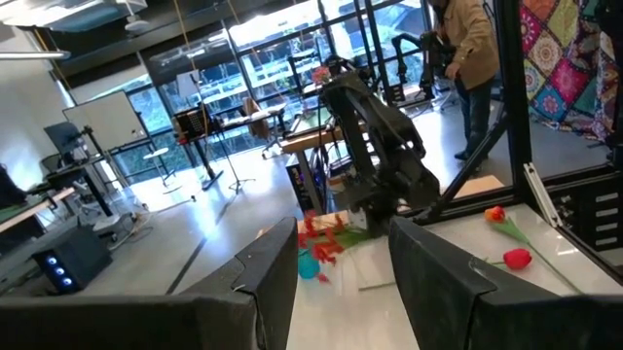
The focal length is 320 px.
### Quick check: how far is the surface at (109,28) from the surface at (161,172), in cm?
232.6 cm

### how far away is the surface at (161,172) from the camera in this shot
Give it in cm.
533.1 cm

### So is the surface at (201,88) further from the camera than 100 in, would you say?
yes

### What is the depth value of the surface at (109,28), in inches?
187.4 in

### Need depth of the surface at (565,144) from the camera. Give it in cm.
263.3 cm

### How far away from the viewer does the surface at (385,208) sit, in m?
0.674 m

